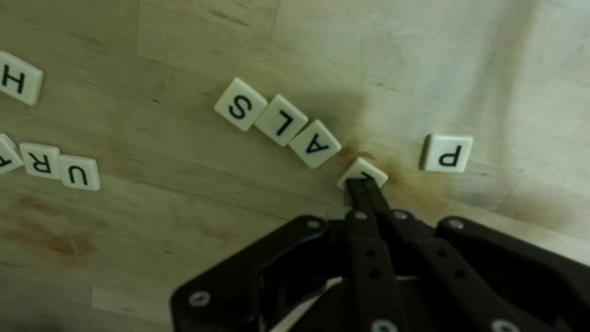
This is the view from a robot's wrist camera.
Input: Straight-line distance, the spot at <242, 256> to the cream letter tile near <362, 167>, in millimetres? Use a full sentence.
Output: The distance of the spot at <242, 256> from the cream letter tile near <362, 167> is about 86 millimetres.
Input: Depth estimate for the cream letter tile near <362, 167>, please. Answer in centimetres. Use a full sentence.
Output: The cream letter tile near <362, 167> appears at a camera distance of 17 centimetres.
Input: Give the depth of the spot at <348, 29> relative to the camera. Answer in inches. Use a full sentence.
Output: In this image, the depth of the spot at <348, 29> is roughly 5 inches.
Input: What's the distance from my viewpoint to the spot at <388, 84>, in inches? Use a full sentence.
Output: From the lens, the spot at <388, 84> is about 6 inches away.
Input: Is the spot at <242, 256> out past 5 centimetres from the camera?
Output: yes
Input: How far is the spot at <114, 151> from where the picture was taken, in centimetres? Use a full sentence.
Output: The z-distance from the camera to the spot at <114, 151> is 18 centimetres.
